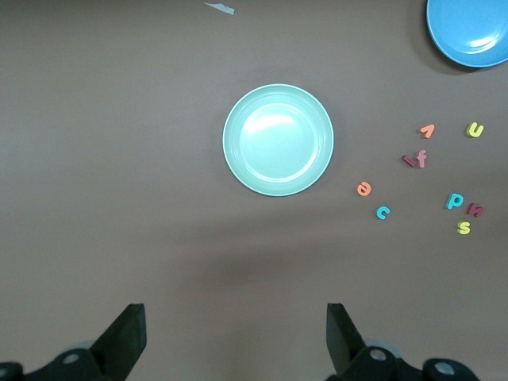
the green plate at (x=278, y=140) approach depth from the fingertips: 413 mm
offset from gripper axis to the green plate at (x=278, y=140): 49 mm right / 124 mm up
